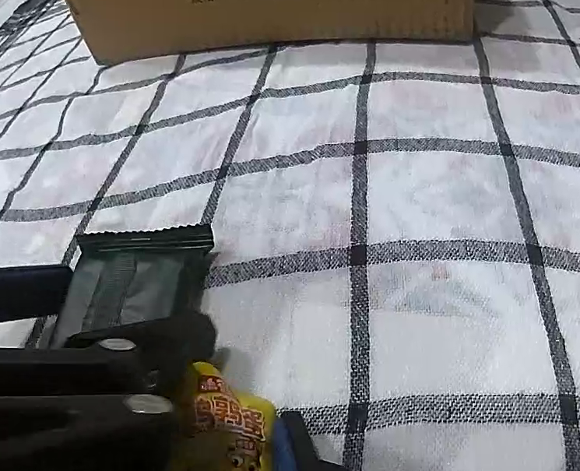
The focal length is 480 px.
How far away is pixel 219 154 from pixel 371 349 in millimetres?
112

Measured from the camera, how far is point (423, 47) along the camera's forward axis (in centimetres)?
24.2

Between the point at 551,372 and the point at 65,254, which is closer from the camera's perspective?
the point at 551,372

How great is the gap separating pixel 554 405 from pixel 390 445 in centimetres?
5.0

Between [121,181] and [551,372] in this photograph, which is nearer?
[551,372]

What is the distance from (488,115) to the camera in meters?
0.197

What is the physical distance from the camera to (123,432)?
0.062m

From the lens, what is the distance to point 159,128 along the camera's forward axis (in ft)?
0.756

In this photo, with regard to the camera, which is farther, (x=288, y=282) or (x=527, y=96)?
(x=527, y=96)

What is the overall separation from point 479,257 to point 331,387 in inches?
2.61

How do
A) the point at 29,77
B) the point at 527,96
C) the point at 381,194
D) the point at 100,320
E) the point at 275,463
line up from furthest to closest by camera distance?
1. the point at 29,77
2. the point at 527,96
3. the point at 381,194
4. the point at 100,320
5. the point at 275,463

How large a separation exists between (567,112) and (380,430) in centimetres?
17.0

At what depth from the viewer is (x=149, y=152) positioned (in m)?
0.219

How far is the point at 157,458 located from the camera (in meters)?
0.068

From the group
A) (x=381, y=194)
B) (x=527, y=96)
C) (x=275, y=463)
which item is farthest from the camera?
(x=527, y=96)

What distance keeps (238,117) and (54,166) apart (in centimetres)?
10.0

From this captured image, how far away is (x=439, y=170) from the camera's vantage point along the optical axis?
0.591 ft

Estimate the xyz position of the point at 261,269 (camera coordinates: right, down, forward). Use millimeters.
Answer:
(-10, 12, 162)

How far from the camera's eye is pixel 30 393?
7.3cm

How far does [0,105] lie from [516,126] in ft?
1.111

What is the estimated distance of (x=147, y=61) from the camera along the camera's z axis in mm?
283

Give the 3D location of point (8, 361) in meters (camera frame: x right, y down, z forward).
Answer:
(-0.049, 0.021, 0.072)

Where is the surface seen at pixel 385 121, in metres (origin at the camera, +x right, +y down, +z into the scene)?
(0.042, -0.050, 0.203)
